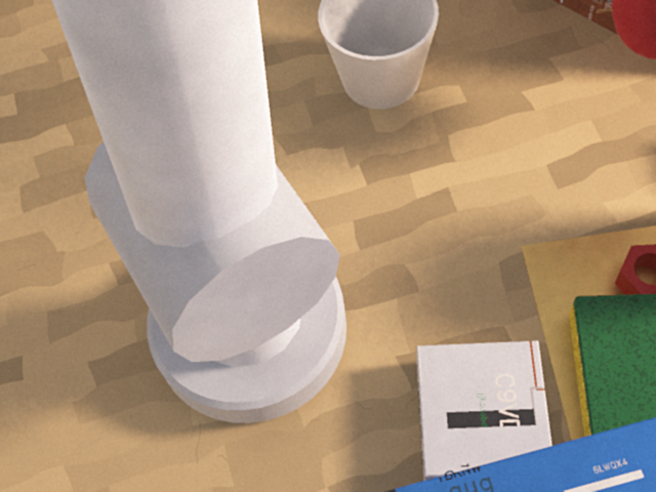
- Compute the depth of the sponge at pixel <632, 359> in camera coordinates. In centimetres, please. Round it.
- 59 centimeters.
- How far back from the lens is the cup at pixel <378, 38>? In centimetres, please. Round it.
- 76 centimeters.
- Please report the distance between the lens and the nut at pixel <653, 260>. In centimetres, please. Round it.
- 64 centimeters.
- What depth does the camera see the surface at <434, 265> at? In centimetres, please. Round it.
- 67 centimeters.
